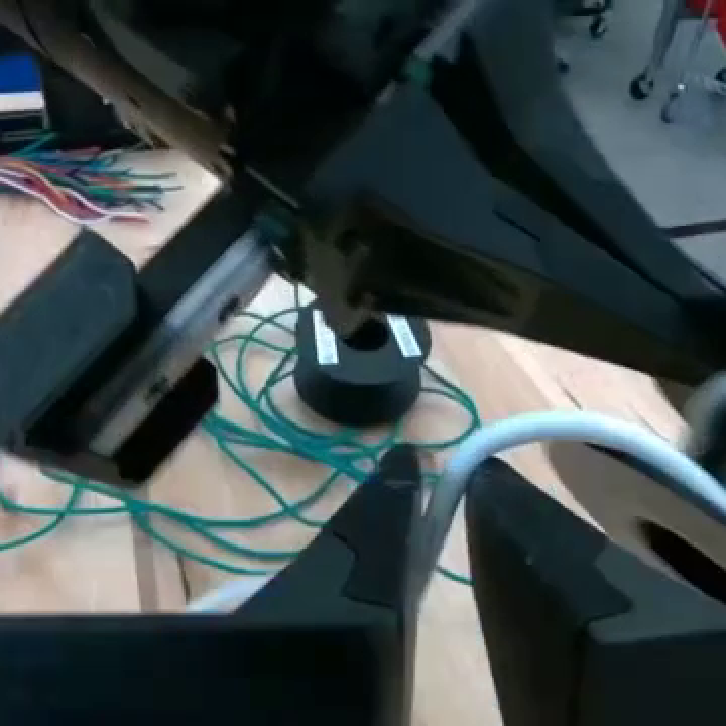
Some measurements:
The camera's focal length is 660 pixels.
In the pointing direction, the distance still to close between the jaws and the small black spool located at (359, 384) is 0.185 meters.
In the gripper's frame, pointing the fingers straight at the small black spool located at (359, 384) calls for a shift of 0.022 meters to the left and 0.058 meters down.
